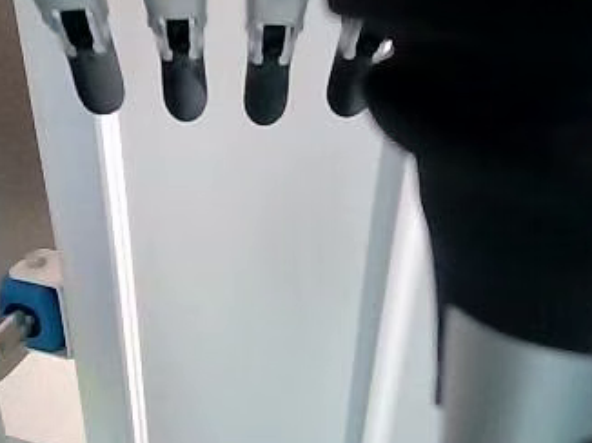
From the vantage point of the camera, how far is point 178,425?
0.726 feet

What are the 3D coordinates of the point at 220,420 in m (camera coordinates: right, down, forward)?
(-0.030, 0.078, 0.216)

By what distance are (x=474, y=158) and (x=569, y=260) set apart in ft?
0.042

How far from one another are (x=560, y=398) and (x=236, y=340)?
14.8 centimetres

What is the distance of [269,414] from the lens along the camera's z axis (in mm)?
209

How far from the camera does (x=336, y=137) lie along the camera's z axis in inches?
6.75

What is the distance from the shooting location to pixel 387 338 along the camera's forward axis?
0.184 metres

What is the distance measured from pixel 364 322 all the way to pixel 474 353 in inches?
4.75

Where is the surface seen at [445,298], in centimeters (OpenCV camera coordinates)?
(1.7, 0.9, 6.8)

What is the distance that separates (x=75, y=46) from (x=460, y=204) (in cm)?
12.3

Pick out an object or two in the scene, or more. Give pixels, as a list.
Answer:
- white bed panel (242, 425)

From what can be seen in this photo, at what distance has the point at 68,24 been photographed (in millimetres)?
141

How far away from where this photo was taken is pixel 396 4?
0.057 m

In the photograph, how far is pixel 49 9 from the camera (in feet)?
0.443

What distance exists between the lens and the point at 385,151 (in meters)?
0.167
